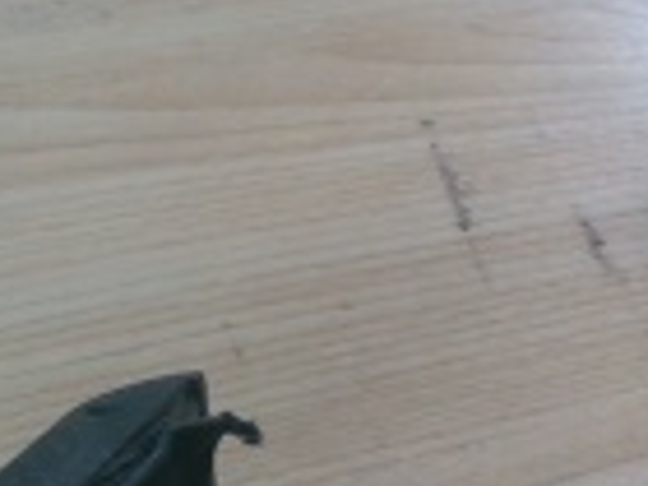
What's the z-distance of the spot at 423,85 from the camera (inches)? roughly 7.9 inches
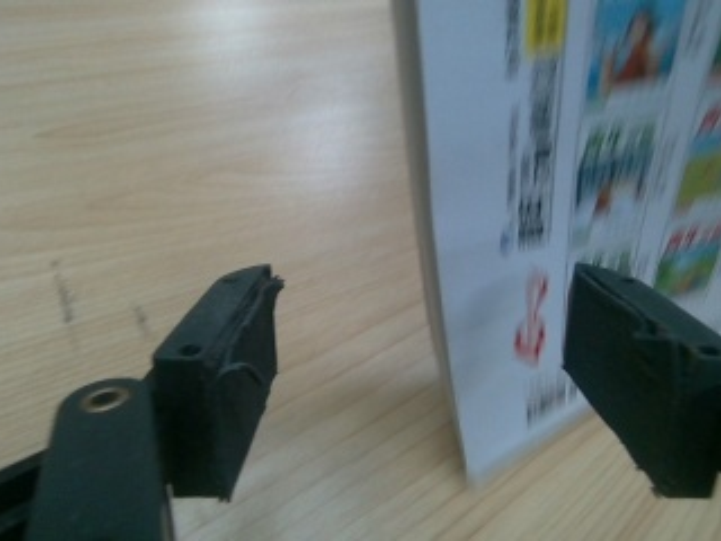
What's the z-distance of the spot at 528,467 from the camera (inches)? roughly 6.2 inches
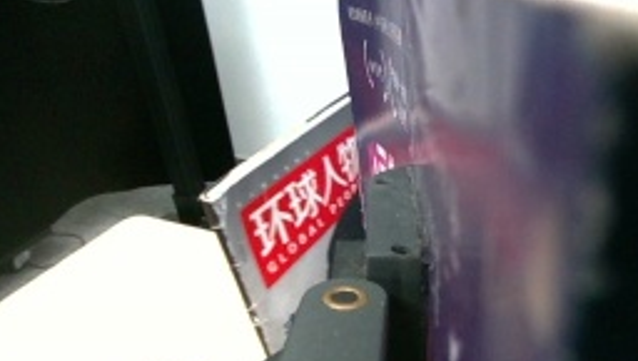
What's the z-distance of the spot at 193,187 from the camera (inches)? roughly 74.7 inches
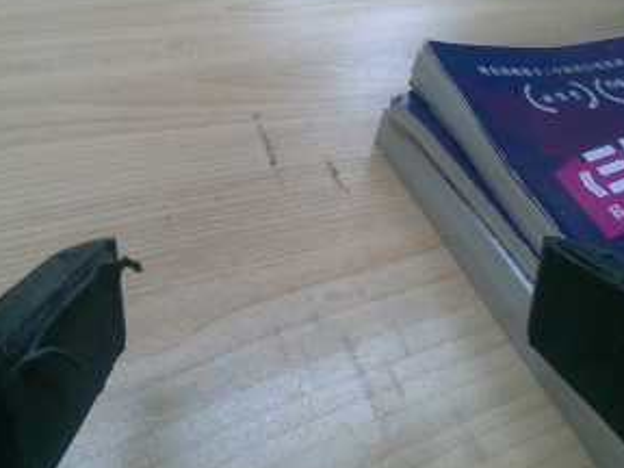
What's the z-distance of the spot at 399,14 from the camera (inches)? roughly 9.8 inches
